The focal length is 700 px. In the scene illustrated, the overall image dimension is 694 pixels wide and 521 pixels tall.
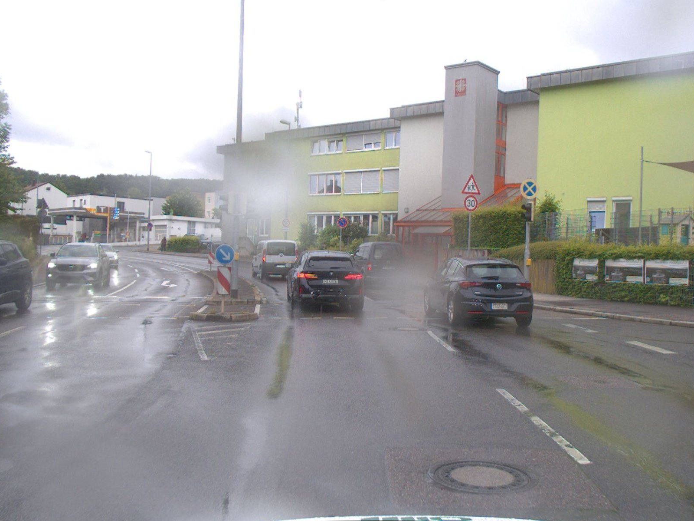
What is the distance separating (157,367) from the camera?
9.28 meters

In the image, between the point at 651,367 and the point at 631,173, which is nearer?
the point at 651,367

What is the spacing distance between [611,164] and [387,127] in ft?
68.6

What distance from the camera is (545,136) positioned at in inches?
1571

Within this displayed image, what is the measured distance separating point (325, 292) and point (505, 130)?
101 feet

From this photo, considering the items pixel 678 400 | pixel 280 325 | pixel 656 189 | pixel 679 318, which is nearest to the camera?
pixel 678 400

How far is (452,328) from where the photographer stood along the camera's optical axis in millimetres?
14495

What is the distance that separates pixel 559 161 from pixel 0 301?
31.3 m

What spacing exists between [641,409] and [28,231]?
4812 centimetres

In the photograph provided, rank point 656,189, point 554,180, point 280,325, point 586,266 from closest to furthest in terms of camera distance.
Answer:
point 280,325 < point 586,266 < point 656,189 < point 554,180

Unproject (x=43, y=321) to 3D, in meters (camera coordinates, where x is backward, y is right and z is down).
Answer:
(-14.52, -6.16, 1.17)

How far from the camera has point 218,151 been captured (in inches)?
2794

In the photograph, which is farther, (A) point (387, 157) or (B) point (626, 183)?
(A) point (387, 157)

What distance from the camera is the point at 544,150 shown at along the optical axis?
39941mm

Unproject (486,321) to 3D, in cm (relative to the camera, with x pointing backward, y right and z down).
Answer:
(-1416, 284, 117)

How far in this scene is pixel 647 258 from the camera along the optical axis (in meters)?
20.6

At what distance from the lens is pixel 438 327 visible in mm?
14331

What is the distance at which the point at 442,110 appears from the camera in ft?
155

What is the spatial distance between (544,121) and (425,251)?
989 cm

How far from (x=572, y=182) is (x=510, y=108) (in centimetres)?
785

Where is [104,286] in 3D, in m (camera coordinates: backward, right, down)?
(-27.10, -9.20, 0.93)

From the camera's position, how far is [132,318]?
1525 centimetres

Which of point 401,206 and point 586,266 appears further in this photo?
point 401,206
